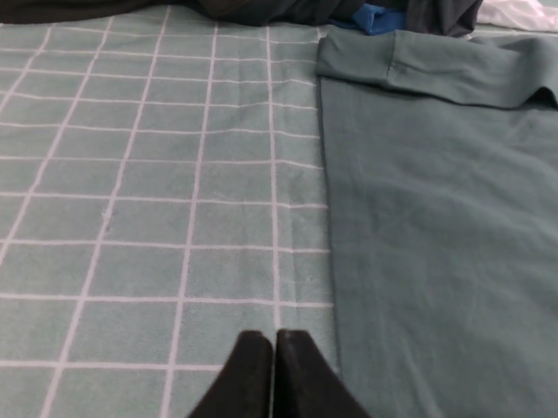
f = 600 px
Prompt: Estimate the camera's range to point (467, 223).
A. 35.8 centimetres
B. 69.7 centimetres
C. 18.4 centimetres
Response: A. 35.8 centimetres

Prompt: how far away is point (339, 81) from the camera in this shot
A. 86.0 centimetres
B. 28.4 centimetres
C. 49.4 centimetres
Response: C. 49.4 centimetres

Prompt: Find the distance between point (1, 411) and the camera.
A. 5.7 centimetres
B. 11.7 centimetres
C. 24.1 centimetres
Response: C. 24.1 centimetres

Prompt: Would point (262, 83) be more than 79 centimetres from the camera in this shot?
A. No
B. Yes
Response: A. No

